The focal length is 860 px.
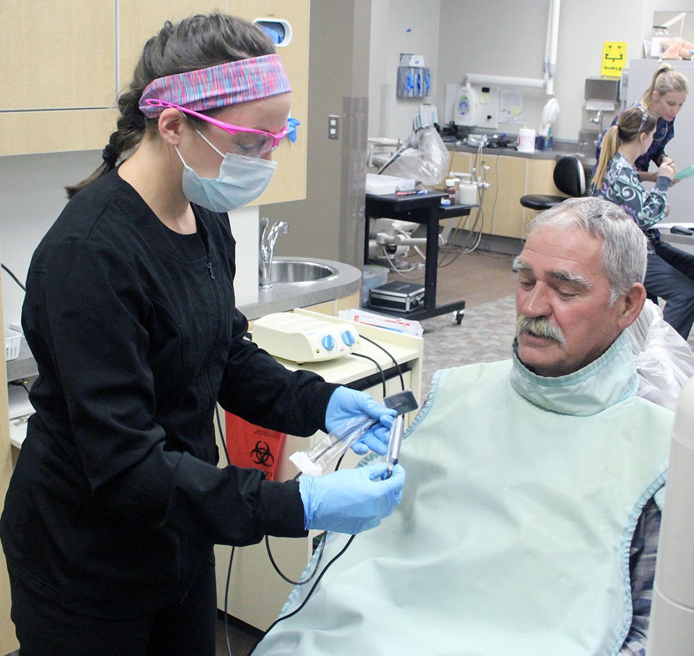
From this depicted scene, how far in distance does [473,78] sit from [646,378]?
576 cm

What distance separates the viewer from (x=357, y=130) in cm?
481

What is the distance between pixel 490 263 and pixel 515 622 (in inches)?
215

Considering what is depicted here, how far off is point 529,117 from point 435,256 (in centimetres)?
264

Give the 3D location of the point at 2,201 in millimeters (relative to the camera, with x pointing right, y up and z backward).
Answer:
(-871, 320, -2162)

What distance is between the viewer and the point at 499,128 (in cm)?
720

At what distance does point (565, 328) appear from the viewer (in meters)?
1.50

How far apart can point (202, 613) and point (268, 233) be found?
1787mm

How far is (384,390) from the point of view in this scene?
205 cm

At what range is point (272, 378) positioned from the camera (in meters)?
1.45

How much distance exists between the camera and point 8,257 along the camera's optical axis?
7.22ft

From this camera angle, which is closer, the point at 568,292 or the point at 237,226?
the point at 568,292

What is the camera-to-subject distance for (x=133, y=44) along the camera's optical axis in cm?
213

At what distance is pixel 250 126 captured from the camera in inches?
46.8

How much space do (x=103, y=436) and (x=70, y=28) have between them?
1.28 meters

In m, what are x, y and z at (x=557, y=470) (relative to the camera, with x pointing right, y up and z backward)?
(0.36, -0.25, -1.47)

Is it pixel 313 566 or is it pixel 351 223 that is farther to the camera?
pixel 351 223

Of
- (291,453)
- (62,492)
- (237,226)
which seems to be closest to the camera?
(62,492)

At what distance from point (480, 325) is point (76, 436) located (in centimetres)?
409

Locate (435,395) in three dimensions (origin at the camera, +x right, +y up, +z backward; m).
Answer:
(0.17, -0.13, -1.67)

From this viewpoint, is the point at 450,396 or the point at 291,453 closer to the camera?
the point at 450,396

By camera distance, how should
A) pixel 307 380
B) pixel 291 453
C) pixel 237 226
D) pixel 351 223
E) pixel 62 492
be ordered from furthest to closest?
1. pixel 351 223
2. pixel 237 226
3. pixel 291 453
4. pixel 307 380
5. pixel 62 492

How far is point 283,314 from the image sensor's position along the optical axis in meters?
2.23
